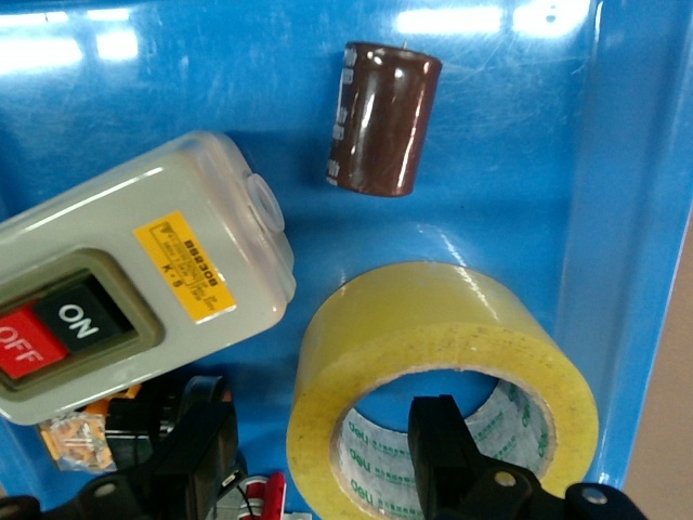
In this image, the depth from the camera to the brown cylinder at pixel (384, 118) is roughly 4.9 inches.
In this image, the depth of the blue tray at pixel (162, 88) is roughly 5.6 inches.
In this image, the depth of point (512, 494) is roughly 3.6 inches.
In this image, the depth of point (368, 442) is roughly 7.6 inches.
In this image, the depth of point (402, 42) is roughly 5.5 inches.
